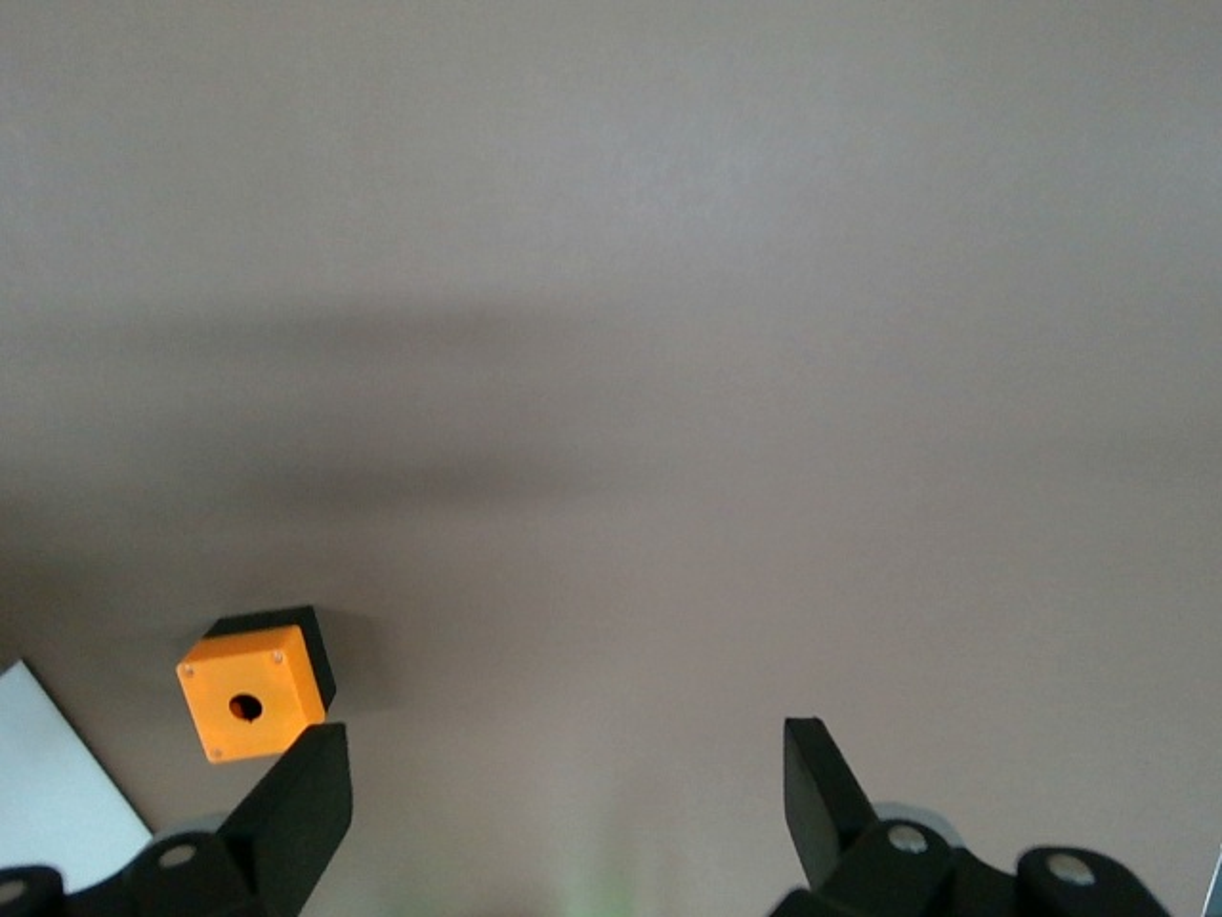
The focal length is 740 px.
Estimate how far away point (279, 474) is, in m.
0.511
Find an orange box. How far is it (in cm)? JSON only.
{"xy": [249, 682], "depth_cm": 48.7}
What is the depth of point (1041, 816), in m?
0.651
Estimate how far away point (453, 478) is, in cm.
52.1
